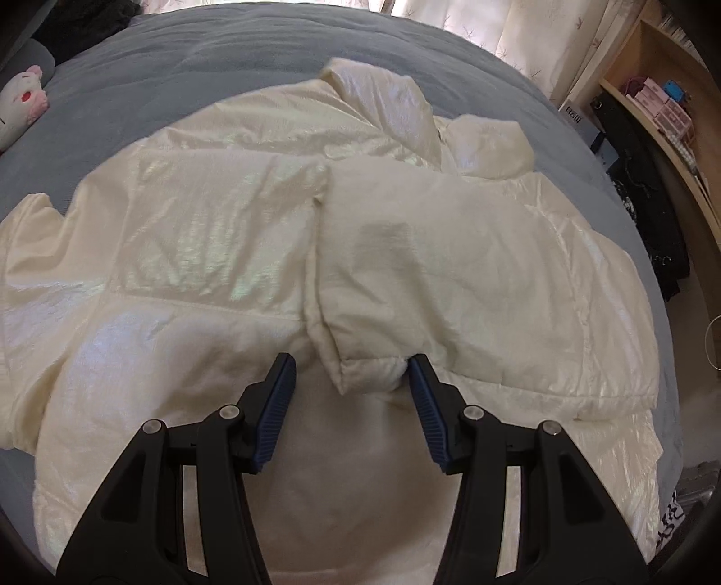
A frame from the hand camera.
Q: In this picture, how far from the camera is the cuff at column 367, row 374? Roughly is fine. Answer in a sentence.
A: In camera coordinates, the cuff at column 367, row 374 has a depth of 0.11 m.
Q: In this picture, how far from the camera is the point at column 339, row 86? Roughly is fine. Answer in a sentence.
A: In camera coordinates, the point at column 339, row 86 has a depth of 0.18 m.
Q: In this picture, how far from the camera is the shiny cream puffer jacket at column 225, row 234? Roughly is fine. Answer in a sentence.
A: In camera coordinates, the shiny cream puffer jacket at column 225, row 234 has a depth of 0.12 m.
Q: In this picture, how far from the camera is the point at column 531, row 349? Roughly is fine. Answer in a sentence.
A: In camera coordinates, the point at column 531, row 349 has a depth of 0.13 m.
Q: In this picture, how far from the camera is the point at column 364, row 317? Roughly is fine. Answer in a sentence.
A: In camera coordinates, the point at column 364, row 317 has a depth of 0.11 m.
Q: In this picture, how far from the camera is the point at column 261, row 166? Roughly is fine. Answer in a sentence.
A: In camera coordinates, the point at column 261, row 166 has a depth of 0.14 m.
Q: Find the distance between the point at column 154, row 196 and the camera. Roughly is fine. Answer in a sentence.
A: From the viewpoint of this photo, the point at column 154, row 196 is 0.12 m away.
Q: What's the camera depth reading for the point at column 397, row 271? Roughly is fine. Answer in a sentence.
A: The depth at the point at column 397, row 271 is 0.13 m.
